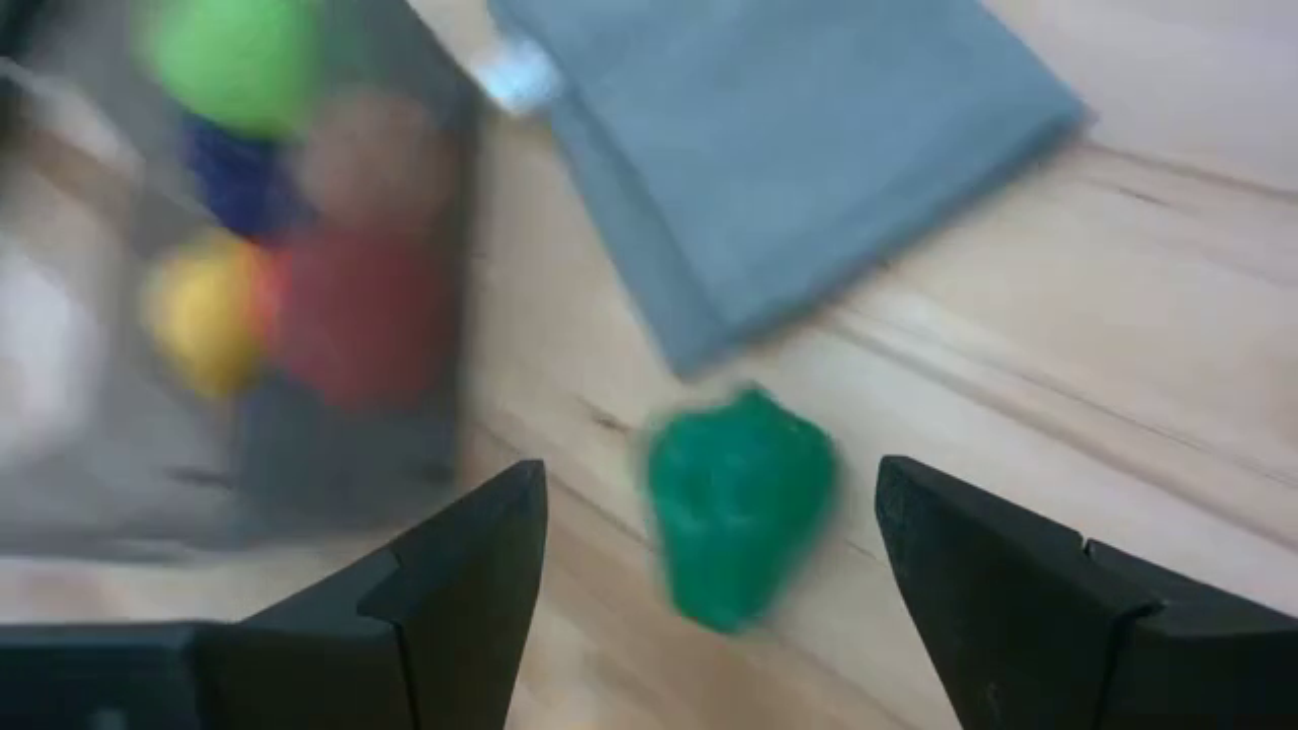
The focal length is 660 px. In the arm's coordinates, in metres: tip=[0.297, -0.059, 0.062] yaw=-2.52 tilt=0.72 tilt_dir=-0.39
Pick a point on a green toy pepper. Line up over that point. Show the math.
Green toy pepper: pixel (741, 457)
Where the gripper would land: (773, 489)
Offset right in the picture ≈ -0.007 m
Offset up in the picture ≈ 0.007 m
Picture right, in the arm's axes = (cos(yaw), sin(yaw)) = (cos(-2.52), sin(-2.52)) = (-0.813, -0.582)
Picture up, in the arm's axes = (-sin(yaw), cos(yaw)) = (0.582, -0.813)
Move = offset right × picture right + offset up × picture up = -0.007 × (-0.813, -0.582) + 0.007 × (0.582, -0.813) = (0.010, -0.002) m
New position = tip + move = (0.297, -0.059) + (0.010, -0.002) = (0.307, -0.061) m
Distance to move = √(0.010² + (-0.002)²) = 0.010 m
Lined up before moving (within 0.02 m)? 0.010 < 0.02, so yes
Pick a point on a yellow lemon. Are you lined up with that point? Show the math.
Yellow lemon: pixel (199, 293)
Where the gripper would land: (773, 489)
Offset right in the picture ≈ -0.214 m
Offset up in the picture ≈ 0.076 m
Picture right, in the arm's axes = (cos(yaw), sin(yaw)) = (cos(-2.52), sin(-2.52)) = (-0.813, -0.582)
Picture up, in the arm's axes = (-sin(yaw), cos(yaw)) = (0.582, -0.813)
Move = offset right × picture right + offset up × picture up = -0.214 × (-0.813, -0.582) + 0.076 × (0.582, -0.813) = (0.218, 0.063) m
New position = tip + move = (0.297, -0.059) + (0.218, 0.063) = (0.515, 0.004) m
Distance to move = √(0.218² + 0.063²) = 0.227 m
Lined up (within 0.02 m)? 0.227 ≥ 0.02, so no
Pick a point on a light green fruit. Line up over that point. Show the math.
Light green fruit: pixel (232, 51)
Where the gripper would land: (773, 489)
Offset right in the picture ≈ -0.161 m
Offset up in the picture ≈ 0.140 m
Picture right, in the arm's axes = (cos(yaw), sin(yaw)) = (cos(-2.52), sin(-2.52)) = (-0.813, -0.582)
Picture up, in the arm's axes = (-sin(yaw), cos(yaw)) = (0.582, -0.813)
Move = offset right × picture right + offset up × picture up = -0.161 × (-0.813, -0.582) + 0.140 × (0.582, -0.813) = (0.212, -0.020) m
New position = tip + move = (0.297, -0.059) + (0.212, -0.020) = (0.509, -0.079) m
Distance to move = √(0.212² + (-0.020)²) = 0.213 m
Lined up before moving (within 0.02 m)? 0.213 ≥ 0.02, so no
